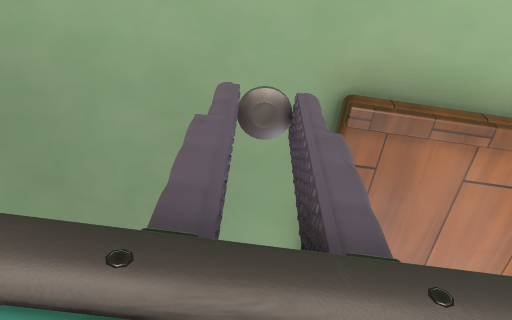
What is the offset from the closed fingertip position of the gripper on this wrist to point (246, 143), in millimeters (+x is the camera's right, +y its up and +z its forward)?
(-14, -10, 176)

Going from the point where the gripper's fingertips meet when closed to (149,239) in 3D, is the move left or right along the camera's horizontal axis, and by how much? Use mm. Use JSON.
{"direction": "left", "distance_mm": 25}

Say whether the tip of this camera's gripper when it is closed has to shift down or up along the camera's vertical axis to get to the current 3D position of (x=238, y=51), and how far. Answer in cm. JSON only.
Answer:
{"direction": "up", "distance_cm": 6.6}

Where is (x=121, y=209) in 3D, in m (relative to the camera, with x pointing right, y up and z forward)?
(-0.140, -0.052, 0.424)

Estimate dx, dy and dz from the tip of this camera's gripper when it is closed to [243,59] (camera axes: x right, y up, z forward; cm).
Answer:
(-1.5, 6.0, 13.8)

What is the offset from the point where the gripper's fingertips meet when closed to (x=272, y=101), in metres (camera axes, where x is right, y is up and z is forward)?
(0.004, 0.004, -0.006)

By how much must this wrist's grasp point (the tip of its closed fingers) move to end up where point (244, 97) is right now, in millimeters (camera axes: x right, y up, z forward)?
(-10, 6, -6)

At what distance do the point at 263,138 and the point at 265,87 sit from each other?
0.089 ft

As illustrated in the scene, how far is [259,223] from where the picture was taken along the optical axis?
1.400 feet

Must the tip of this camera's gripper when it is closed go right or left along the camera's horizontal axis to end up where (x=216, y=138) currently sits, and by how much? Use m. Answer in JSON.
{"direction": "left", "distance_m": 0.018}

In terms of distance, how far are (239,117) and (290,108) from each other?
0.026m

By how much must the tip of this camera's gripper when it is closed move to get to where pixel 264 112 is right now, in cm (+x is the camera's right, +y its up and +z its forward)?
(0.0, -0.2, -0.3)

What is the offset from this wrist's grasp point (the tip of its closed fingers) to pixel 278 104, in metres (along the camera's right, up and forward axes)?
(0.007, 0.002, -0.005)

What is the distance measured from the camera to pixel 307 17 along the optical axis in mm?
326

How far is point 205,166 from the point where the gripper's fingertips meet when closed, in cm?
8.9

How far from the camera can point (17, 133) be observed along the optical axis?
15.19 inches

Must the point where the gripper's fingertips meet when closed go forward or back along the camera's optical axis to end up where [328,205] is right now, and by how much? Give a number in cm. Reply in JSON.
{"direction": "back", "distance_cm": 9.0}

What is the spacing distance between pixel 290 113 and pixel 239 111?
0.084 ft

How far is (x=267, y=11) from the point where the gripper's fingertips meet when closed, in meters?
0.151

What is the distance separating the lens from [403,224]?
0.390 meters
